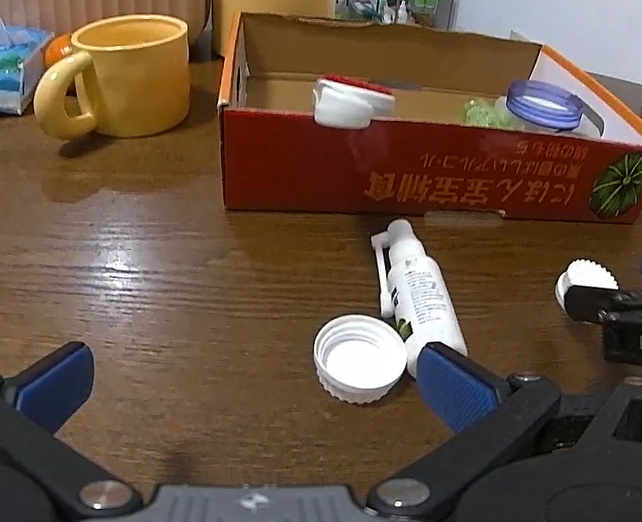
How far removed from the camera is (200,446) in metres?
0.20

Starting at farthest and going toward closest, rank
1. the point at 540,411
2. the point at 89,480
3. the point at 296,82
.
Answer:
1. the point at 296,82
2. the point at 540,411
3. the point at 89,480

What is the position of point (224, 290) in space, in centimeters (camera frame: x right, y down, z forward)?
(-5.0, 1.6, 26.4)

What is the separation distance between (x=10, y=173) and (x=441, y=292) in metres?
0.31

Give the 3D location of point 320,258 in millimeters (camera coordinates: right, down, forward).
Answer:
(0, -1, 291)

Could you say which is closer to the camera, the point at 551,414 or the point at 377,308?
the point at 551,414

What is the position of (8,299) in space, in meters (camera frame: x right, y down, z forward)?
(-0.166, 0.023, 0.235)

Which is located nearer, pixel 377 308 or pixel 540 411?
pixel 540 411

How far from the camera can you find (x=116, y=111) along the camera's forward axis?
35.5 centimetres

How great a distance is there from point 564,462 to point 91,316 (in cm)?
22.9

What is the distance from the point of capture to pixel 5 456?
64mm

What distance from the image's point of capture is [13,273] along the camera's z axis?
24.9 cm

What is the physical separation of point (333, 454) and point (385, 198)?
6.70 inches

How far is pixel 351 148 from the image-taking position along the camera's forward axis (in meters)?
0.29

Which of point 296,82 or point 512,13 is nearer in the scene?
point 296,82

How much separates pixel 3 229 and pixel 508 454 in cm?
30.9

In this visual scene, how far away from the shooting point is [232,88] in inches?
11.69

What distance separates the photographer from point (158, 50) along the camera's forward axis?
0.34 meters

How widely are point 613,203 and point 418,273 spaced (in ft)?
0.67

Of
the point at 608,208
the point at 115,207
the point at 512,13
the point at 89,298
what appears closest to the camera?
the point at 89,298

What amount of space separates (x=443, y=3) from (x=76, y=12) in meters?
1.85

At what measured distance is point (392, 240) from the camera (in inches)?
11.07

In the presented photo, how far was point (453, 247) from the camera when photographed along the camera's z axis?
312mm
